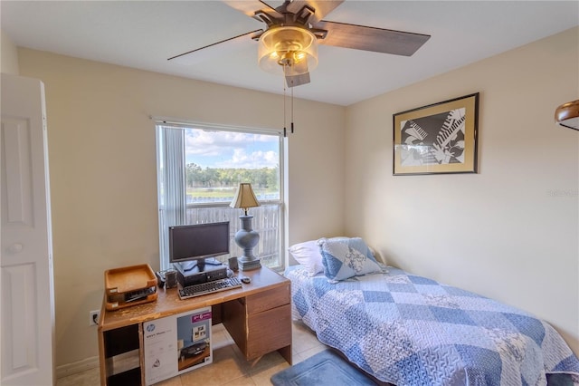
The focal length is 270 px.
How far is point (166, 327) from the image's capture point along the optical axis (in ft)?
5.86

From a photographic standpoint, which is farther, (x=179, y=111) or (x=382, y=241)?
(x=382, y=241)

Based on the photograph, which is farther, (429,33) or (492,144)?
(492,144)

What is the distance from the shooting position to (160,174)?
2.39 metres

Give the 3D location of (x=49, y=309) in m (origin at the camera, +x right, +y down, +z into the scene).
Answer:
(-1.38, 0.67, 1.56)

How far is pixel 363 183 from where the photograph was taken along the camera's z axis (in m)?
3.27

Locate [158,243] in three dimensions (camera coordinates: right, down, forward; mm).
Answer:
(-1134, 436, 2357)

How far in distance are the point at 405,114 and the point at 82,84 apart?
2813 mm

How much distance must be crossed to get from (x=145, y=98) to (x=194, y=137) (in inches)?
19.9

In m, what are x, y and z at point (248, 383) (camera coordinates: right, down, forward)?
(-0.29, 1.36, 1.94)

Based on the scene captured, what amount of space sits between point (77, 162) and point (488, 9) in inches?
112

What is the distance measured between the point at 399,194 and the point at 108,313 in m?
2.67

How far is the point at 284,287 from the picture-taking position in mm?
2090

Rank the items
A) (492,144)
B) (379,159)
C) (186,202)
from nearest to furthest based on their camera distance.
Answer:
(492,144)
(186,202)
(379,159)

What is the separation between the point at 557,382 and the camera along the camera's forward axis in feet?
5.77

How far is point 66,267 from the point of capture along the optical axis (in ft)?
6.66

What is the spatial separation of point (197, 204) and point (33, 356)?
145cm

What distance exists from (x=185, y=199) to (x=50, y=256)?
1062 mm

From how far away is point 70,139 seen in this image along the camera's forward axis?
79.2 inches

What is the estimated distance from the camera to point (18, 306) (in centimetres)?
149

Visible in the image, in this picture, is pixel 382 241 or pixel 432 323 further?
pixel 382 241

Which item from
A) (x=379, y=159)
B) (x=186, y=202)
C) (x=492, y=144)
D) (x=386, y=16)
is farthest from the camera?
(x=379, y=159)

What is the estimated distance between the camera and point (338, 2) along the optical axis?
1055mm
